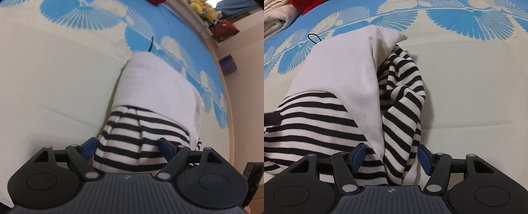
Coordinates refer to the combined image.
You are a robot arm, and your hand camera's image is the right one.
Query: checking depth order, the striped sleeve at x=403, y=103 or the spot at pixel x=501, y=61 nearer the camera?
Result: striped sleeve at x=403, y=103
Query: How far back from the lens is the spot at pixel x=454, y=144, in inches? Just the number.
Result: 7.3
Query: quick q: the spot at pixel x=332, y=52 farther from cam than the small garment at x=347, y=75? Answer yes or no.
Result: yes
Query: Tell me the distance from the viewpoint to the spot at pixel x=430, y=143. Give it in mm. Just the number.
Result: 195
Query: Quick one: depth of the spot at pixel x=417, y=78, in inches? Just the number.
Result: 6.8
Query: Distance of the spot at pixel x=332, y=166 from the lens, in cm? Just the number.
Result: 7.2
